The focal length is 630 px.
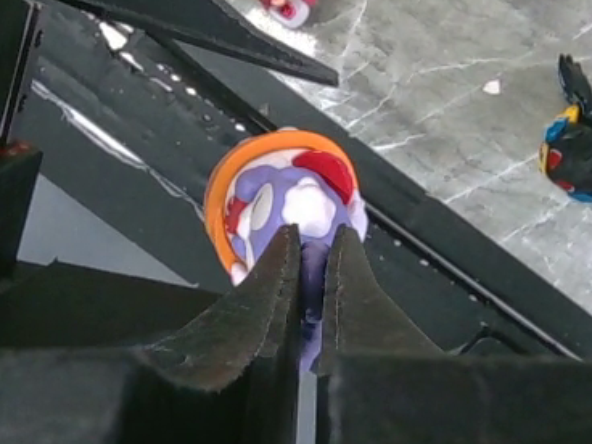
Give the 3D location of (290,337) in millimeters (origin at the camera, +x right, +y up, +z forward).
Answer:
(-1, -16, 94)

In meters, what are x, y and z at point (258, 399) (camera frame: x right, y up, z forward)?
(-0.004, -0.017, 0.065)

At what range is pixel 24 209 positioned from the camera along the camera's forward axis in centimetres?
20.2

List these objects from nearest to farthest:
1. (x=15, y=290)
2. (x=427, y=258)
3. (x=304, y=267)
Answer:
(x=304, y=267) < (x=15, y=290) < (x=427, y=258)

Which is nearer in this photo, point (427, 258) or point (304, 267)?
point (304, 267)

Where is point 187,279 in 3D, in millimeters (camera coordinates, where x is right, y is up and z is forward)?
(-74, -38, 444)

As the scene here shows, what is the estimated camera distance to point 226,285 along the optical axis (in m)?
0.44

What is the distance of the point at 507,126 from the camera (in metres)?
0.35

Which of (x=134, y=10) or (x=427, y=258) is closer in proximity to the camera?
(x=134, y=10)

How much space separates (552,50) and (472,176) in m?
0.08

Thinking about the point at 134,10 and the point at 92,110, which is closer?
the point at 134,10

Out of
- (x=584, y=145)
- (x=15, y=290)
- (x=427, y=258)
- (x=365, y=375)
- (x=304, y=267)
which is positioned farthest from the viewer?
(x=427, y=258)

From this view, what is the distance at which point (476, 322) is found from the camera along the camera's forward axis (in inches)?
15.77

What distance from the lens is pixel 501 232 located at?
37.5cm

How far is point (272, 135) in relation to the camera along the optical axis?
188 mm

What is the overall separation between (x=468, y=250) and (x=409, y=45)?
0.428ft

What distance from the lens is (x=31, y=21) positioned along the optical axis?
17.8cm

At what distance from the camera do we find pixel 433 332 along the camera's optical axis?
0.41 m

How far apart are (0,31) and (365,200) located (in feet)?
0.87

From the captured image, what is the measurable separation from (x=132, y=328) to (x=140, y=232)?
26.1cm

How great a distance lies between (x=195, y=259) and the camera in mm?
436

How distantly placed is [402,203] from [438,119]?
5.8 cm

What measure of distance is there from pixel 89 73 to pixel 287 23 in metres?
0.15
